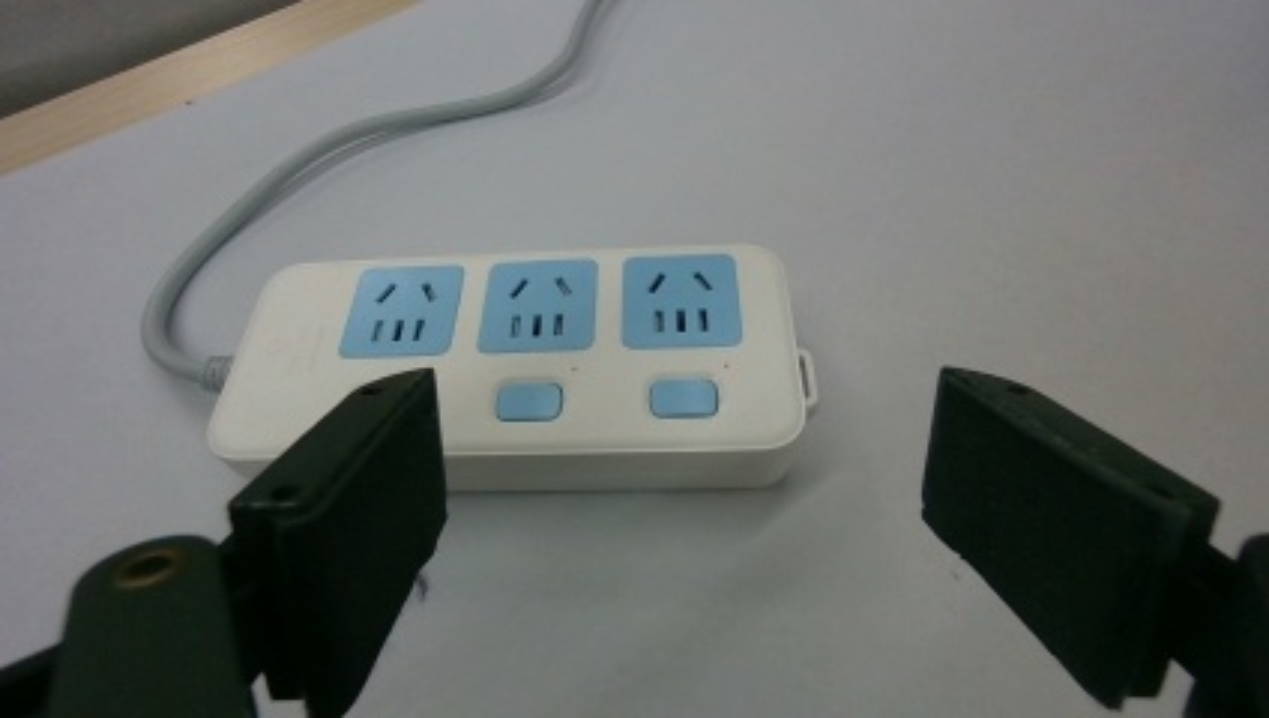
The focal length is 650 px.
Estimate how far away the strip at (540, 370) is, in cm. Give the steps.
Physical size ≈ 16.7 cm
Edges: (227, 376), (808, 365)
Size in pixels = √((808 - 227)² + (376 - 365)²) = 581 px
Depth = focal length · physical size / size in pixels = 650 · 16.7 / 581 = 18.7 cm
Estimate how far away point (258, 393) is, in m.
0.185
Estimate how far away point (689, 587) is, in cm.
17.6
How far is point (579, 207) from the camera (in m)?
0.259
